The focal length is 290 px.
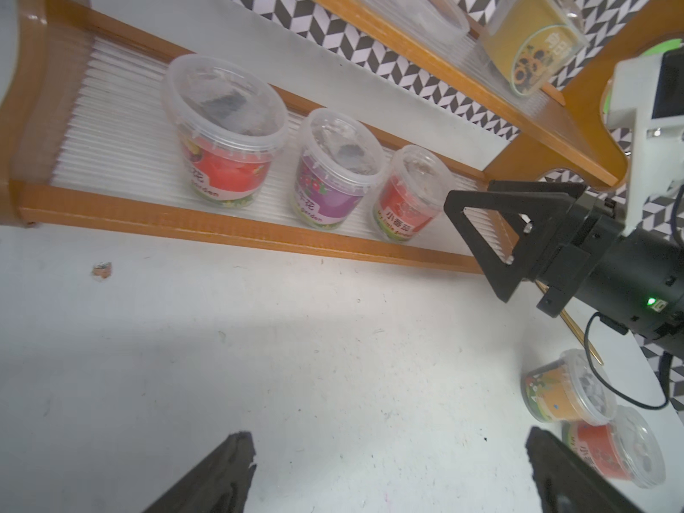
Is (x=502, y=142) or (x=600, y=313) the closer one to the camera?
(x=600, y=313)

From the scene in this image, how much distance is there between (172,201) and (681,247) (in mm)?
341

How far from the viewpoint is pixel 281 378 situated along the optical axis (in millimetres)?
205

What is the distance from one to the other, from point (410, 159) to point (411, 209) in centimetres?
4.9

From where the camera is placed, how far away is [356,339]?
24.4cm

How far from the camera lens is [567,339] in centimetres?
38.8

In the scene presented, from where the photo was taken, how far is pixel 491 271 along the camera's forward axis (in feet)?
0.61

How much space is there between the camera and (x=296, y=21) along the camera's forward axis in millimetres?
454

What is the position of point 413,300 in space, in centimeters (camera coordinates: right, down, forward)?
(7.7, 4.5, 29.4)

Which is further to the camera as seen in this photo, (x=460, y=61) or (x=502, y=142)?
(x=502, y=142)

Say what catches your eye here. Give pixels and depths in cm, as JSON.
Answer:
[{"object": "crumb", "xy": [101, 270], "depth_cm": 19.7}, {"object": "seed container", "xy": [411, 190], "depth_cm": 24.9}]

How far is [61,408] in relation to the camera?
15.8 centimetres

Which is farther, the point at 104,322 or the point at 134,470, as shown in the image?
the point at 104,322

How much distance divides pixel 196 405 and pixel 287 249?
0.12 m

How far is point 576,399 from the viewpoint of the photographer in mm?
244

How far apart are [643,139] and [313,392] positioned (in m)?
0.25

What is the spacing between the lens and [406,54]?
0.17 m

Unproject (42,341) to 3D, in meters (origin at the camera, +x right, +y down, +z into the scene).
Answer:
(-0.156, 0.043, 0.169)
